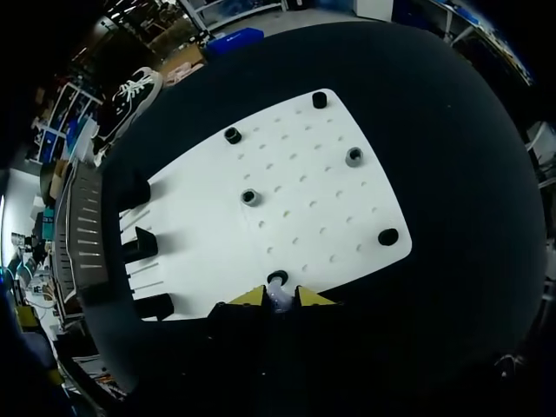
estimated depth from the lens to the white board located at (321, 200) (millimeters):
126
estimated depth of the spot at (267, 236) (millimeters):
132
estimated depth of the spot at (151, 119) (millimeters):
205
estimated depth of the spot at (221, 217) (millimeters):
142
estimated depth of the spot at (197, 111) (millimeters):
177
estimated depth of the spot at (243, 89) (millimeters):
165
